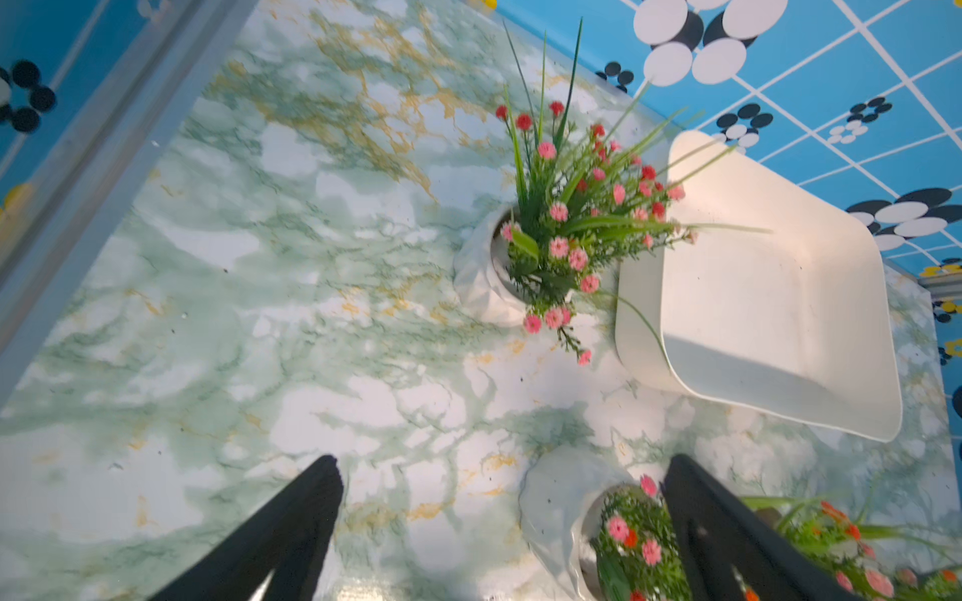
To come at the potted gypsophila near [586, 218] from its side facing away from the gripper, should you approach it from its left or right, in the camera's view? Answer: right
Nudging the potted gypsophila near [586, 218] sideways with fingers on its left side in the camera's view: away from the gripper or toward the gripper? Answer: away from the gripper
